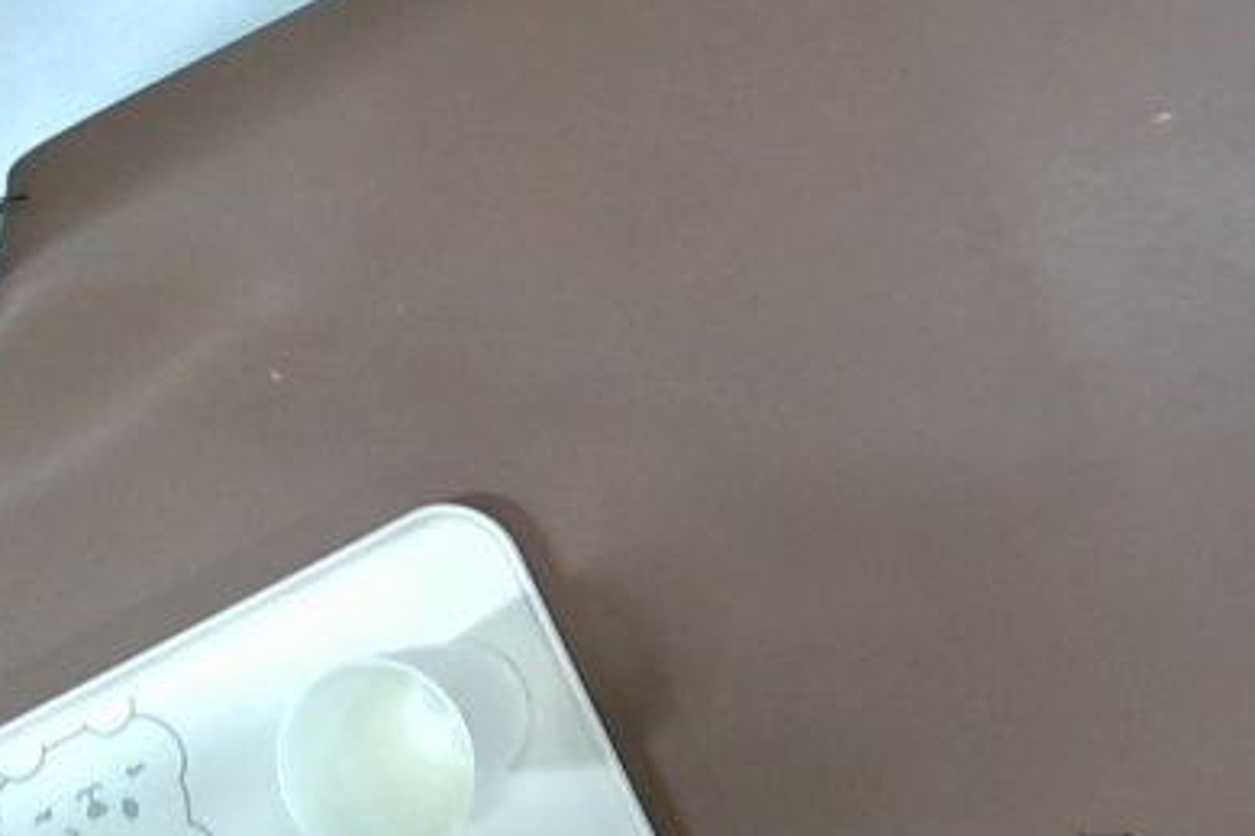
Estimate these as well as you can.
Measured across, the cup located at <382, 760> comes to 0.10 m.
The cup located at <382, 760> has a depth from the camera of 0.50 m.
The range from the camera to the tray located at <575, 808> is 0.52 m.
